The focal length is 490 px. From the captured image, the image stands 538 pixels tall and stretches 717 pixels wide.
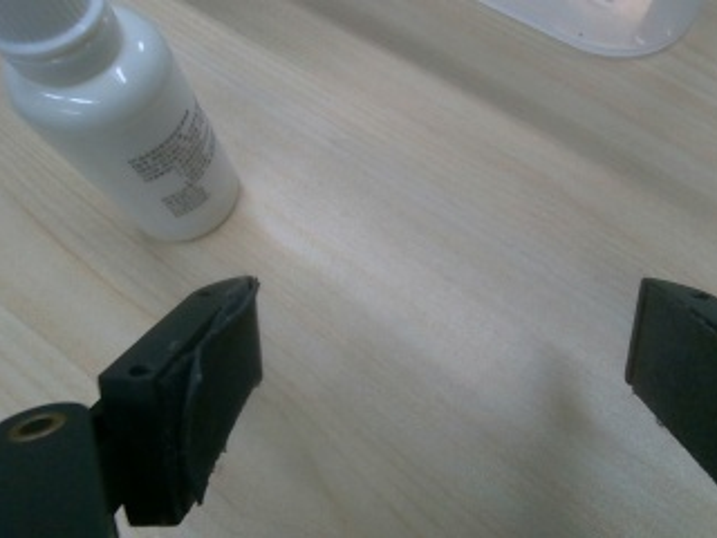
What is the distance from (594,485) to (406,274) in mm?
68

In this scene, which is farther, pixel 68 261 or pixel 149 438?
pixel 68 261

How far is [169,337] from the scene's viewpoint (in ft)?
0.237

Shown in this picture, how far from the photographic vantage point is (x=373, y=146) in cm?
14.5

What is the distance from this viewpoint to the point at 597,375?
11.8 cm

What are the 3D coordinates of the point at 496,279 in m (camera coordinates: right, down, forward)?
(0.037, 0.003, 0.128)

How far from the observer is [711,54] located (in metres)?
0.150

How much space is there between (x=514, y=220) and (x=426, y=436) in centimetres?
6.3

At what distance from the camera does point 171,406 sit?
6.5 cm

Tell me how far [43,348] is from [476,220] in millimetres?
119

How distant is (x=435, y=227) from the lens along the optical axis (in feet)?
0.441

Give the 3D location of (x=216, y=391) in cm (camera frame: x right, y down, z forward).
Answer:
(-2.2, 1.9, 7.7)

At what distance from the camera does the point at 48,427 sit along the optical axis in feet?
0.206

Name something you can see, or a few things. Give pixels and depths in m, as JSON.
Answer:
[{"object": "bottle", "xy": [117, 117], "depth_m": 0.095}]

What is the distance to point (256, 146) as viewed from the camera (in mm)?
148

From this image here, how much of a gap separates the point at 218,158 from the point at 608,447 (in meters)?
0.119

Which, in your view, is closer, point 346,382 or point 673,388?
point 673,388

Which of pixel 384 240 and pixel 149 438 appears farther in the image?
pixel 384 240
